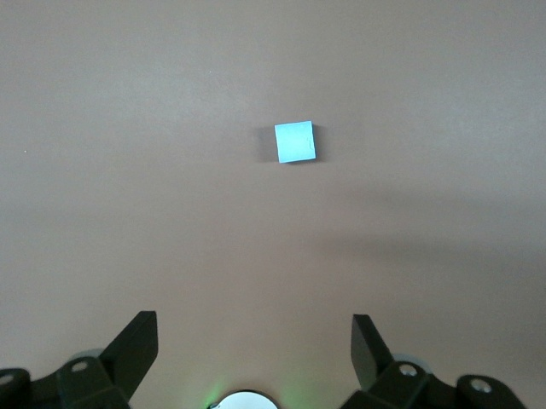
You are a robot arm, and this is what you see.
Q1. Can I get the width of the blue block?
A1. about 5.7 cm

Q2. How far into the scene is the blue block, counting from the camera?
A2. about 52.5 cm

